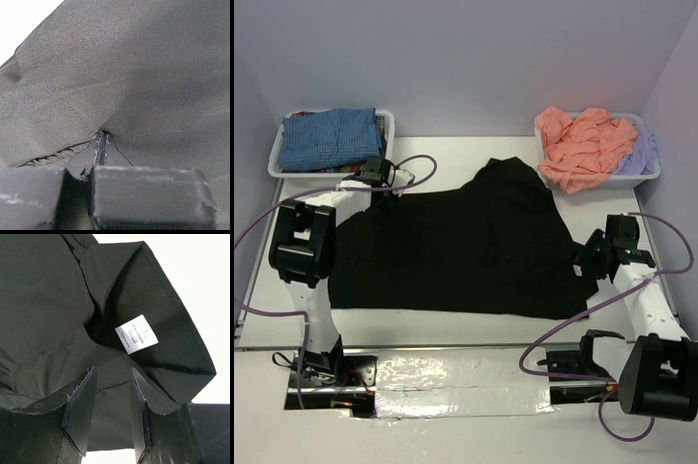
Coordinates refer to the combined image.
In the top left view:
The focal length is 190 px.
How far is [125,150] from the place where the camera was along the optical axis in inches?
6.01

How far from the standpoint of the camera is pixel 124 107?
0.138 metres

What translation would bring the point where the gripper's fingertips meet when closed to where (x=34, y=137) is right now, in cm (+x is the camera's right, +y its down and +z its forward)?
(-6.4, 0.3, 1.9)

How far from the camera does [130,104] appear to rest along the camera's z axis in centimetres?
13.7

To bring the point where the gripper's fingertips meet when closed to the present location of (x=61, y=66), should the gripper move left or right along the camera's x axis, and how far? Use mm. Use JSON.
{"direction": "left", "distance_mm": 31}

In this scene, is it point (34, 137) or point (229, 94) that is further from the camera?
point (34, 137)

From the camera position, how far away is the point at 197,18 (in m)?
0.108

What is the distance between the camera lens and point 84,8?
0.387 ft

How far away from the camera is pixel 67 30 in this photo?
126 millimetres

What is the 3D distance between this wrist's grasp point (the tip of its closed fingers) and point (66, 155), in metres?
0.042

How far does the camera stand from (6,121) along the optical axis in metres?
0.166

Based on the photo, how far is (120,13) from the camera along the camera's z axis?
115 mm

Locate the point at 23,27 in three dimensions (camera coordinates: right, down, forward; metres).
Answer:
(-0.062, -0.059, 0.127)

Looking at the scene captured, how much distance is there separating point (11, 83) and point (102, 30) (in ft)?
0.274

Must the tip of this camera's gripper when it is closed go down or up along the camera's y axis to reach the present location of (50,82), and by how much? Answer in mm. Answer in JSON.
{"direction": "up", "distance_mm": 42}

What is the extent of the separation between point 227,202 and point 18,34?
0.208 meters

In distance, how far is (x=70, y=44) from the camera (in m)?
0.129

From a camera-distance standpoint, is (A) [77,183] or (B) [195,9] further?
(B) [195,9]

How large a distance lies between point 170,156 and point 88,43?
10.4 cm

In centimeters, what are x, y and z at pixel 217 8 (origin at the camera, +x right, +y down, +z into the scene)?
(5.6, -5.9, 10.4)

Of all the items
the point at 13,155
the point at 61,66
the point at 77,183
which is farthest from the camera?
the point at 13,155

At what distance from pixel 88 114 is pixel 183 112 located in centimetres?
6.9

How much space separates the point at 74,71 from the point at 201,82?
0.284ft

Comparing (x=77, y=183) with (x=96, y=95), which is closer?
(x=77, y=183)

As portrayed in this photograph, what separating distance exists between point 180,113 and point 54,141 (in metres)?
0.107

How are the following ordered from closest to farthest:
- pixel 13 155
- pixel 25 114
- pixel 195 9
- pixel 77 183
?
pixel 77 183
pixel 195 9
pixel 25 114
pixel 13 155

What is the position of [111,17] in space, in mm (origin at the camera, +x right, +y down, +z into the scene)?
(-2, -61, 117)
